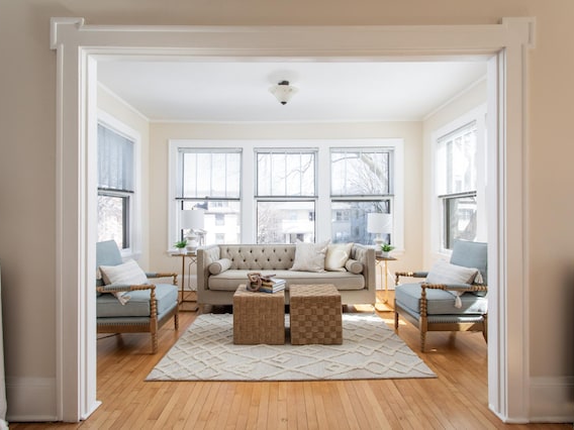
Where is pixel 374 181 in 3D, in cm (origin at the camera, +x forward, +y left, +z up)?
(598, -144, 56)

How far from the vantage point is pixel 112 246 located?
12.6 ft

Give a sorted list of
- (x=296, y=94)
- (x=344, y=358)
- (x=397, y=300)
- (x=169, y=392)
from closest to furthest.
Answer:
(x=169, y=392)
(x=344, y=358)
(x=397, y=300)
(x=296, y=94)

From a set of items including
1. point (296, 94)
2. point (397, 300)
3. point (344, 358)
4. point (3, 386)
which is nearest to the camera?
point (3, 386)

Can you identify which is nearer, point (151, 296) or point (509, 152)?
point (509, 152)

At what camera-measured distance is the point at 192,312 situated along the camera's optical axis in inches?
187

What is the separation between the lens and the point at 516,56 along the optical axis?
7.22 ft

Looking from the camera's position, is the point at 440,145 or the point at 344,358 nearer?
the point at 344,358

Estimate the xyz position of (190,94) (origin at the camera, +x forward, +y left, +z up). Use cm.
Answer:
(469, 124, 155)

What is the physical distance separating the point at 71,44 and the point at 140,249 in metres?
3.85

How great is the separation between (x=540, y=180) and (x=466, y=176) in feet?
8.26

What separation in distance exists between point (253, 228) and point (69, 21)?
4.08m

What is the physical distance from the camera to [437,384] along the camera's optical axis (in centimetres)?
267

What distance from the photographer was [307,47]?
2.25 meters

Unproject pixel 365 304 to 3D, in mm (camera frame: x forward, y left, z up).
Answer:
(4658, -1005, -1148)

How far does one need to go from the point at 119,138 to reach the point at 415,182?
450 centimetres

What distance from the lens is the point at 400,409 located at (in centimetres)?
232

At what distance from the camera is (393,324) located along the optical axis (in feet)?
13.6

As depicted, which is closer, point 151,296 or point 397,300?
point 151,296

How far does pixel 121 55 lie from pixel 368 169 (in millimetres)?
4392

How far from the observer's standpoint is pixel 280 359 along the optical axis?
10.2ft

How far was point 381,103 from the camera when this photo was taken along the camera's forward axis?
16.6 feet

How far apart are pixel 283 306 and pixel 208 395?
1143 mm
